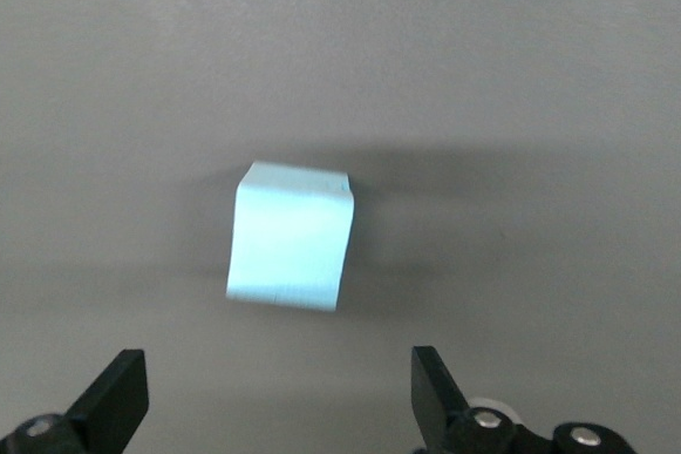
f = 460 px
In the wrist camera view, aligning the jaws with the blue block takes a move of 0.3 cm to the right and 5.4 cm up.
The camera sees the blue block at a depth of 21.8 cm.
